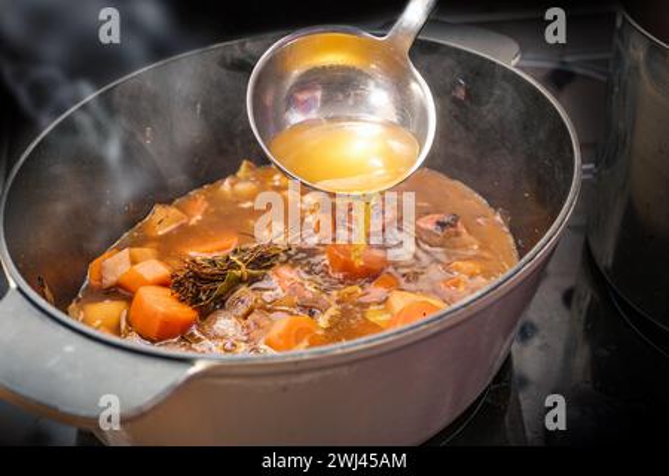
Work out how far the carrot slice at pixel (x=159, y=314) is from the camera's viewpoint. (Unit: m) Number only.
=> 0.65
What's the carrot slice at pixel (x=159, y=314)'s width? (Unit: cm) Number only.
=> 3
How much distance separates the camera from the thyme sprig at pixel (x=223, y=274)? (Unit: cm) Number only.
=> 68
